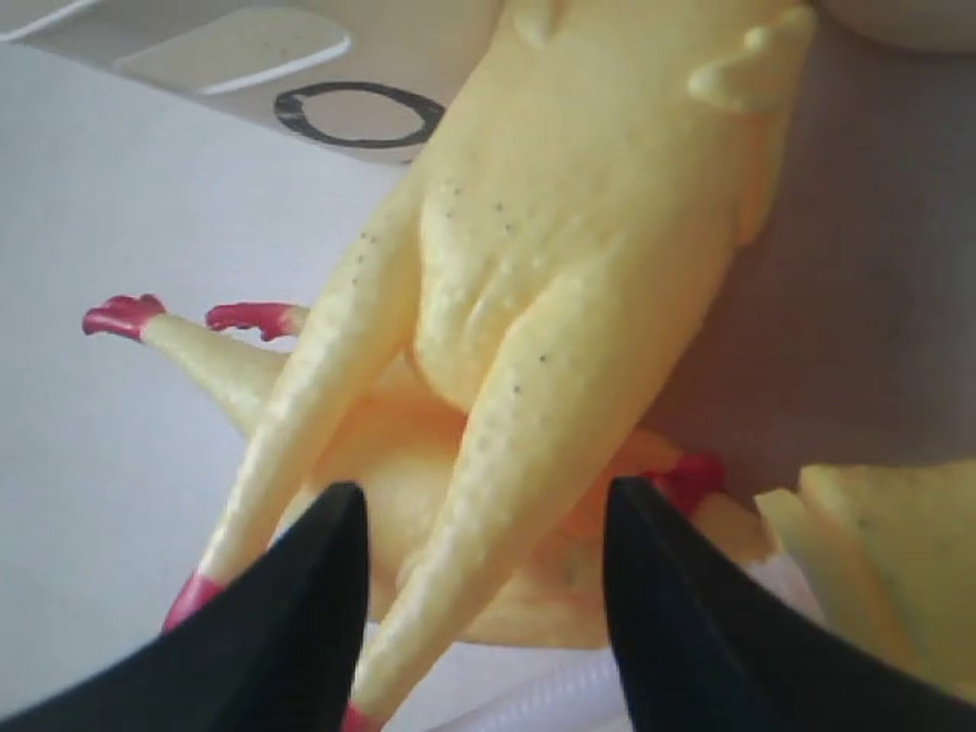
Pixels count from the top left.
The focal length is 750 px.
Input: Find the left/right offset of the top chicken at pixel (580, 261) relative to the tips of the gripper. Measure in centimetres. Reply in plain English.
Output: Seen from the wrist camera, the top chicken at pixel (580, 261) is offset from the fingertips by 1.8 centimetres to the right.
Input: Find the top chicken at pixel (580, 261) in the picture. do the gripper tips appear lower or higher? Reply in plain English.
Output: In the picture, the gripper tips appear lower than the top chicken at pixel (580, 261).
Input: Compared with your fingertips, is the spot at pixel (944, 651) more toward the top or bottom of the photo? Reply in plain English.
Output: The spot at pixel (944, 651) is nearer the bottom of the photo than the fingertips.
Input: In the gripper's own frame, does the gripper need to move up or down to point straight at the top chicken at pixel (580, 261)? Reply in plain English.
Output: For pointing at the top chicken at pixel (580, 261), the required vertical shift in the gripper's own frame is up.
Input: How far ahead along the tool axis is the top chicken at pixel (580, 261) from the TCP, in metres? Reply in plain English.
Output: The fingertips would come level with the top chicken at pixel (580, 261) after a forward move of 0.047 metres.
